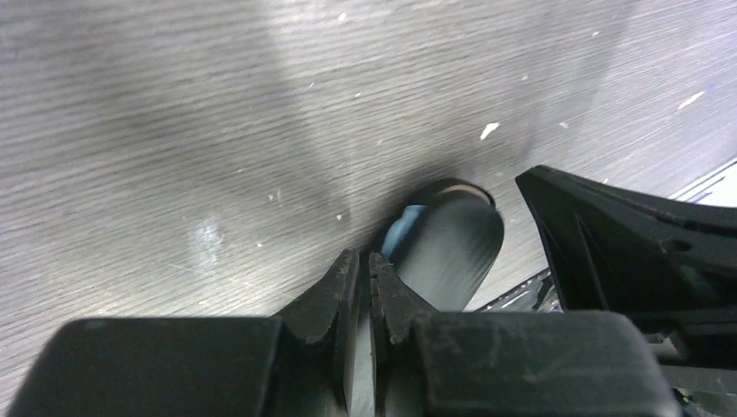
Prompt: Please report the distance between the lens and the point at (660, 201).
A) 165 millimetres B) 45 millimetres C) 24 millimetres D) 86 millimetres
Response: A)

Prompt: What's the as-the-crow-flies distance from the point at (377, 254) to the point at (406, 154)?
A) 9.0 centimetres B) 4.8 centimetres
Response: B)

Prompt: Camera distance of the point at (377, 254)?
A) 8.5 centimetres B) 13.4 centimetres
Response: B)

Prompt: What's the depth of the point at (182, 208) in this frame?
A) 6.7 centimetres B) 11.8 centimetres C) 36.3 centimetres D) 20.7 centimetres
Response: B)

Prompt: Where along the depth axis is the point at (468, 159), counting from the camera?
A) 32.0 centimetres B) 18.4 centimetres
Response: B)

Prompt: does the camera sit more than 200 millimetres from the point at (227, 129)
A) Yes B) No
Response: B)

